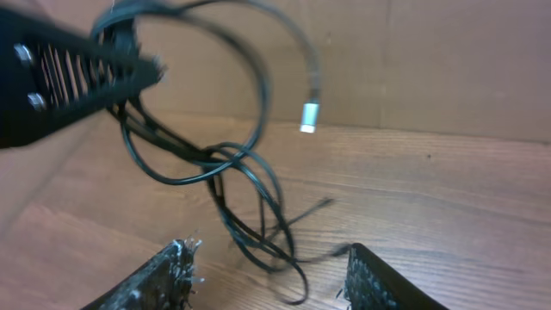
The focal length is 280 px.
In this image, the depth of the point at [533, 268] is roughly 414 millimetres.
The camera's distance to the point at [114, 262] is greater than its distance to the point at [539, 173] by 103 millimetres.
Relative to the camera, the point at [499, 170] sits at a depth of 512 millimetres.
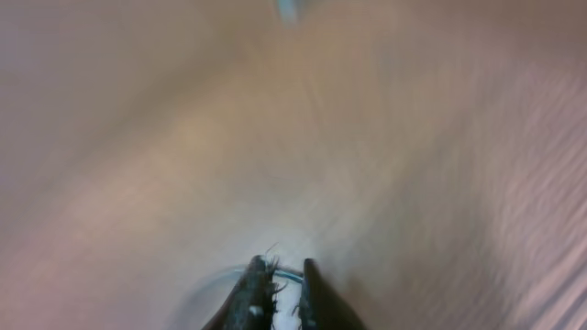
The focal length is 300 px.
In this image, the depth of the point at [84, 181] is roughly 210 millimetres.
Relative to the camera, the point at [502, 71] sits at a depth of 178 millimetres.
